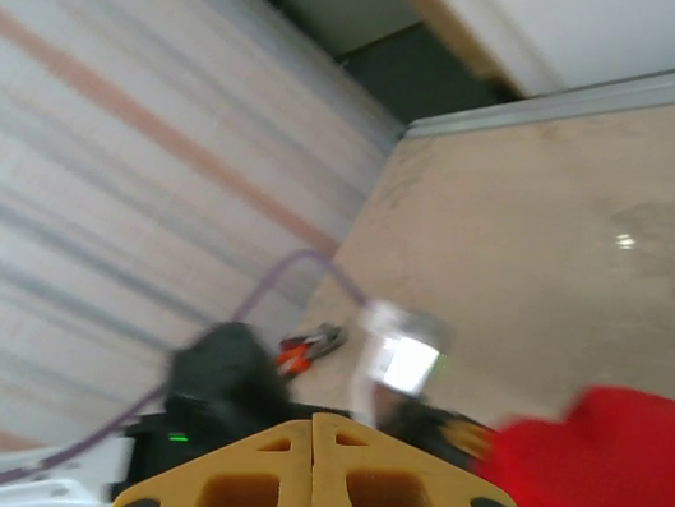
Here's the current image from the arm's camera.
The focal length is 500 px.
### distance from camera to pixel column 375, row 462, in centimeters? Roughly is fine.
Depth: 7 cm.

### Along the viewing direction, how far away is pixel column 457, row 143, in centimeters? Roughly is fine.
78 cm from the camera.

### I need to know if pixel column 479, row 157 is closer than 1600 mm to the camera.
Yes

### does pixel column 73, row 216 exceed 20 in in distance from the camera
Yes

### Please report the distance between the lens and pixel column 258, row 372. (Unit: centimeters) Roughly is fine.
Depth: 29 cm.

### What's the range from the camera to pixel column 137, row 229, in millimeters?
Somewhere near 778 mm.

